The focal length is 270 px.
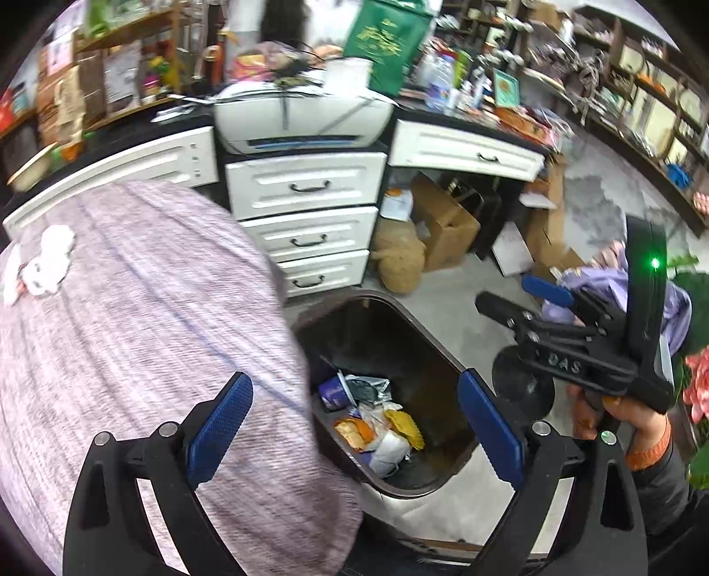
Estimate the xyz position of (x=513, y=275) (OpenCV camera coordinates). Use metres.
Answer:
(0.917, -0.127, 1.385)

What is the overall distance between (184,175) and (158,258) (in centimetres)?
44.2

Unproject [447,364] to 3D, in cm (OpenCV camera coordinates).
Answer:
(13.9, 10.1, 38.5)

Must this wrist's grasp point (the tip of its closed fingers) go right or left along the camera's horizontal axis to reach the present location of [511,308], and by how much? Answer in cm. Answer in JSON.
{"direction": "right", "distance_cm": 10.6}

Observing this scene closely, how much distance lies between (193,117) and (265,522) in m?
0.681

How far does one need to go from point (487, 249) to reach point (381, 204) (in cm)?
82.8

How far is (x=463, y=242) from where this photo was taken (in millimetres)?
1185

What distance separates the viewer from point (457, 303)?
3.865ft

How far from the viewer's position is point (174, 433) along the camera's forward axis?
0.063 m

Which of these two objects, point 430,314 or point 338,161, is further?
point 430,314

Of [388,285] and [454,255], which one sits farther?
[454,255]

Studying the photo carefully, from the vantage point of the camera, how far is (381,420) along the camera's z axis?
488 millimetres

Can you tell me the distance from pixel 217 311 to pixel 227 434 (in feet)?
0.413

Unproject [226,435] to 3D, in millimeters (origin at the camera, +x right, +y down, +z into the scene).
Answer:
(-47, 51, 83)

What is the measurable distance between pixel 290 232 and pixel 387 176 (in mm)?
331

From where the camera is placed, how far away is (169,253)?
21.7cm

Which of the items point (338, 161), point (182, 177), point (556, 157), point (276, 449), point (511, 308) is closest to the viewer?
point (276, 449)

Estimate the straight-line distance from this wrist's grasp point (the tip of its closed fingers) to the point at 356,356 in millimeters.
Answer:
445

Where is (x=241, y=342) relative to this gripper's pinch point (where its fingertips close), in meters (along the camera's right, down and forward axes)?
(-0.079, -0.004, 0.046)

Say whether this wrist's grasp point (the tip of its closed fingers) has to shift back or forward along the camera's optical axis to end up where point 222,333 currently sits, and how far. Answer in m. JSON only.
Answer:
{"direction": "forward", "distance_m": 0.047}

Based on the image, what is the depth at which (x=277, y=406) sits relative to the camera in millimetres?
153

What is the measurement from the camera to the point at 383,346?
1.621 ft

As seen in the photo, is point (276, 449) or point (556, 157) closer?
point (276, 449)

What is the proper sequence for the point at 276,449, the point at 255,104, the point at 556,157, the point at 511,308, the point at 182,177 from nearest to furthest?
the point at 276,449 → the point at 511,308 → the point at 255,104 → the point at 182,177 → the point at 556,157

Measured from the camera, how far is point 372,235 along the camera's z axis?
903 millimetres

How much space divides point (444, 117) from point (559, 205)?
1.102 meters

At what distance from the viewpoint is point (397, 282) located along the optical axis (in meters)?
1.071
